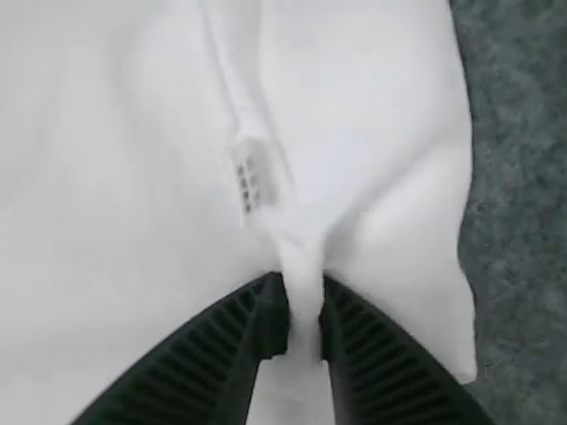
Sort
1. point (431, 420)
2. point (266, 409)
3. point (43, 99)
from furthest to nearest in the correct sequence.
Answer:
point (266, 409) → point (43, 99) → point (431, 420)

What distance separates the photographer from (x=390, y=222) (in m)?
0.12

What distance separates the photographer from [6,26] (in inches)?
4.19

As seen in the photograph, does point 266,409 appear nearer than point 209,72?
No

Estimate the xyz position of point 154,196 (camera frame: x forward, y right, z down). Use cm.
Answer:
(12.3, -2.9, -0.4)

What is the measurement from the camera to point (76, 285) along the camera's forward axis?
0.13 m

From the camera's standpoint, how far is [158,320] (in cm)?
13.4

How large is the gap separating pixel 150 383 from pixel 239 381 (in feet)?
0.05

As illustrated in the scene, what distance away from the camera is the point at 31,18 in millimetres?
107

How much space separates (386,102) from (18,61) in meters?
0.07

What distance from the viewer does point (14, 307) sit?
0.13 metres

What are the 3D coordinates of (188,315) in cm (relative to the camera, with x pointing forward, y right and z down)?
(13.4, -2.3, 2.5)

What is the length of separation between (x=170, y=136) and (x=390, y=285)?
0.06m

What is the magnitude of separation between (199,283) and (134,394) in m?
0.04

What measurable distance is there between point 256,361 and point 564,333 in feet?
0.27

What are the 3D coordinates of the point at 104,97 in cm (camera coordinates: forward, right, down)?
(11.5, -3.7, -2.4)

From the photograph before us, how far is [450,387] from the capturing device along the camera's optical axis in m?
0.09

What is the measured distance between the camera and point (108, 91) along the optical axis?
0.375 feet

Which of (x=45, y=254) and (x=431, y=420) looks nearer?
(x=431, y=420)

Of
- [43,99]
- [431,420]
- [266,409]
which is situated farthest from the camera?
[266,409]

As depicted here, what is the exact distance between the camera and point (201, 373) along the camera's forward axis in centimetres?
9.7
